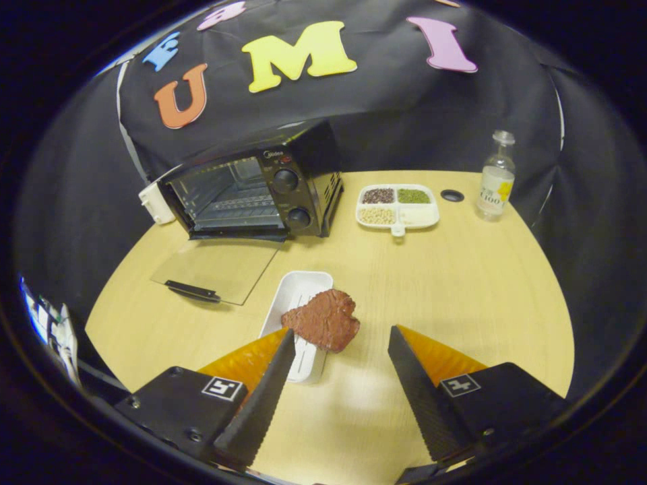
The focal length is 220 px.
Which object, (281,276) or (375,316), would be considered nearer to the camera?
(375,316)

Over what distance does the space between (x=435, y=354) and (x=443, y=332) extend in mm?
145

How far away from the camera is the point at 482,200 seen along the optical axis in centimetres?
30.8

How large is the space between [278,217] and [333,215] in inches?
4.59

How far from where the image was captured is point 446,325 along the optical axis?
8.14 inches

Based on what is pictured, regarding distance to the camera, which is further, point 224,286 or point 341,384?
point 224,286

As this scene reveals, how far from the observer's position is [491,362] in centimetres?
14.6

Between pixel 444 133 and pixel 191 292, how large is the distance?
29.85 inches

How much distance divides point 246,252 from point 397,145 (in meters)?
0.535

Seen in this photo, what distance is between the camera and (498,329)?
0.576 feet

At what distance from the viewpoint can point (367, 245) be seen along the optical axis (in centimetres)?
35.3

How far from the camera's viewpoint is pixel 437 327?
8.22 inches

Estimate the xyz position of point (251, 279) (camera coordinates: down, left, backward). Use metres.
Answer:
(0.070, 0.121, -0.342)

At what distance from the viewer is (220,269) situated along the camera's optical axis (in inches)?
15.00

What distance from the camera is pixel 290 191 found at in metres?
0.301

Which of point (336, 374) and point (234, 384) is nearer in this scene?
point (234, 384)

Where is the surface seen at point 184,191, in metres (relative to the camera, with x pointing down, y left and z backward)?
(-0.132, 0.318, -0.404)

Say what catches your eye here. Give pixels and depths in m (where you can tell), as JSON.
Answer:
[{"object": "white slotted tray", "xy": [298, 289], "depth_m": 0.284}, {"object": "black toaster oven", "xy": [255, 192], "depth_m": 0.502}, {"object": "small glass bottle", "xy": [496, 178]}, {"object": "black handle", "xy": [194, 290], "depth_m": 0.292}, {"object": "white divided dish", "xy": [435, 217], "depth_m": 0.353}]
